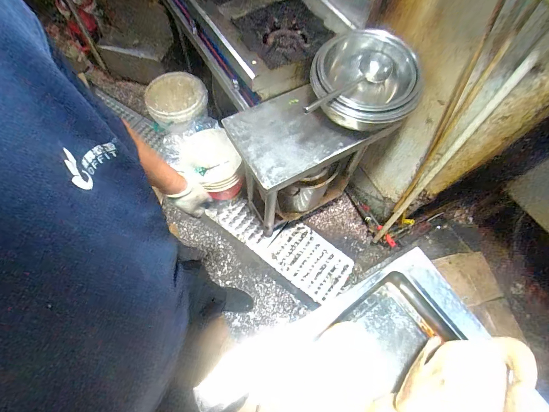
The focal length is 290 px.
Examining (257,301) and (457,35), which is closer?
(457,35)

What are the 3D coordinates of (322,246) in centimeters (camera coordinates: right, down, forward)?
(25.7, 21.9, 152.8)

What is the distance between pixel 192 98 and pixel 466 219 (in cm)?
169.5

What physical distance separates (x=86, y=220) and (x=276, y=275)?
1196 mm

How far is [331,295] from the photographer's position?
55.67 inches

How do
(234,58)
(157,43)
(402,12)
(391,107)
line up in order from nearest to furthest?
(391,107) → (234,58) → (402,12) → (157,43)

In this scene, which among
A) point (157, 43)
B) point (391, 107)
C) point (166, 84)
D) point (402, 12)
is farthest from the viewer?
point (157, 43)

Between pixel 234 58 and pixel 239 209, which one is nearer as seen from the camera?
pixel 234 58

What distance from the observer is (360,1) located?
1.126 metres

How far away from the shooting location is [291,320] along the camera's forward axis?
1326 mm

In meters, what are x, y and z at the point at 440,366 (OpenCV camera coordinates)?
(0.296, 0.287, 0.511)

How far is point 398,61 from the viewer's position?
1.006 metres

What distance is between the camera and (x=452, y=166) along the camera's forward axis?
3.385 feet

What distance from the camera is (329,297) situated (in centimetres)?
140.9

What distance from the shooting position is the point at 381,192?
1.473 metres

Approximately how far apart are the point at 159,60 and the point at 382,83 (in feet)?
4.843

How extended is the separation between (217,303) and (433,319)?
2.421 feet

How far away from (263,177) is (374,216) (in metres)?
0.877

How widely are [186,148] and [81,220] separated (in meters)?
1.162

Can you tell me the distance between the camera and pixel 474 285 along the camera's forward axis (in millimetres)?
1489

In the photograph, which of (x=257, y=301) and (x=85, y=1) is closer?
(x=257, y=301)

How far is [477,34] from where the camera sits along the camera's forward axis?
0.867 m

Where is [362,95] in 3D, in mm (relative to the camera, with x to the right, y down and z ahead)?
(331, -418, 1082)
